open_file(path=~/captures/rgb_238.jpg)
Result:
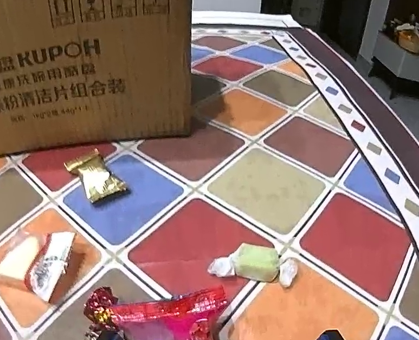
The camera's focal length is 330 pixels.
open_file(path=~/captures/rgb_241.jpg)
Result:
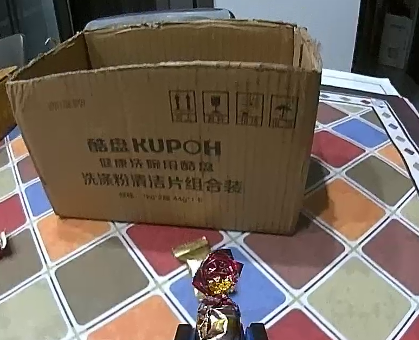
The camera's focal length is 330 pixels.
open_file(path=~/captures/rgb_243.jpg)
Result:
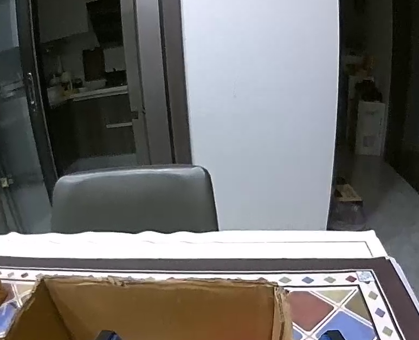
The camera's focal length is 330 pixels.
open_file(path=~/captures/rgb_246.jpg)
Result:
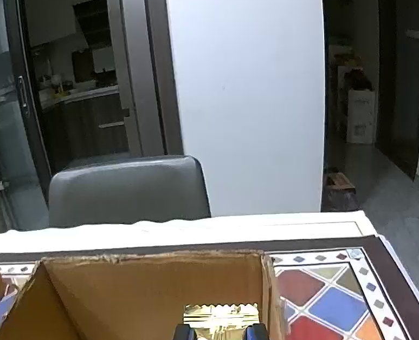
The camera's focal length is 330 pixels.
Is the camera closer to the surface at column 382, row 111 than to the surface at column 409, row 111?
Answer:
no
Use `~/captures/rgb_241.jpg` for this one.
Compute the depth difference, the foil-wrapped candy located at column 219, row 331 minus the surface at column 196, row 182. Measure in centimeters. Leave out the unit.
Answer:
-15
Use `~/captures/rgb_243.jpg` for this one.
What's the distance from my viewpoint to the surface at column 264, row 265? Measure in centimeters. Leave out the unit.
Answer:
53
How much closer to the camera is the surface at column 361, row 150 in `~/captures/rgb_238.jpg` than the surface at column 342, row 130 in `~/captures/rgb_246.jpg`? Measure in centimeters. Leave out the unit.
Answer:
316
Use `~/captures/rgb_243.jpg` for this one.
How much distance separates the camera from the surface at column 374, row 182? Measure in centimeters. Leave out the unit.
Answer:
266
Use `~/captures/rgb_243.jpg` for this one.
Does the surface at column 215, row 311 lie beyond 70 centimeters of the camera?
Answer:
no
